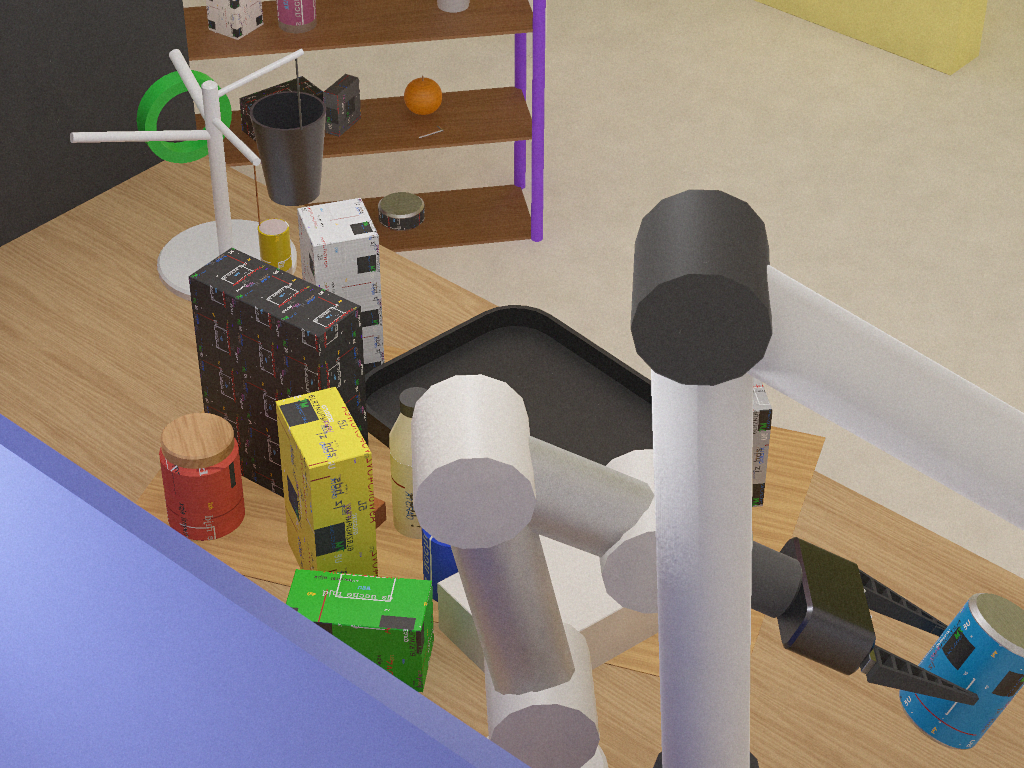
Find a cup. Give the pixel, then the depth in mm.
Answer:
(290, 145), 2272 mm

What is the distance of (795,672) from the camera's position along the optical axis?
5.976 ft

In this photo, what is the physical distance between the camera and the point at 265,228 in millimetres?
2163

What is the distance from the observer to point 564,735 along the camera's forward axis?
5.247 feet

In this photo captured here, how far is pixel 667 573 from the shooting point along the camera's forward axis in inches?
53.77

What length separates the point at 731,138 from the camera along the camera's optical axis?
13.236 feet

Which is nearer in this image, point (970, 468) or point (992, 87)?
point (970, 468)

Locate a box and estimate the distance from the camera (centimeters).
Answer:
(372, 617), 176.8 centimeters

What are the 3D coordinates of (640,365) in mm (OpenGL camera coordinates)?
(216, 31, -3461)

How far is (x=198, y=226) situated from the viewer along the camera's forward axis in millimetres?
2352

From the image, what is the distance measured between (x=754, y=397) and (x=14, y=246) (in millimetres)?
911

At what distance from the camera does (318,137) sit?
2289mm

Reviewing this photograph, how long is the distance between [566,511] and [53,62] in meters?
1.066

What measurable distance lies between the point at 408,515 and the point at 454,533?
0.482 metres

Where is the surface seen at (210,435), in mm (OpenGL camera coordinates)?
(-280, -48, -1912)

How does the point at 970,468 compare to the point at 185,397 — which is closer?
the point at 970,468

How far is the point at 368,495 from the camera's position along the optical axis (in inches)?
71.51

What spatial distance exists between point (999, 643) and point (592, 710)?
12.57 inches

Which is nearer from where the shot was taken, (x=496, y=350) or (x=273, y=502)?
(x=273, y=502)
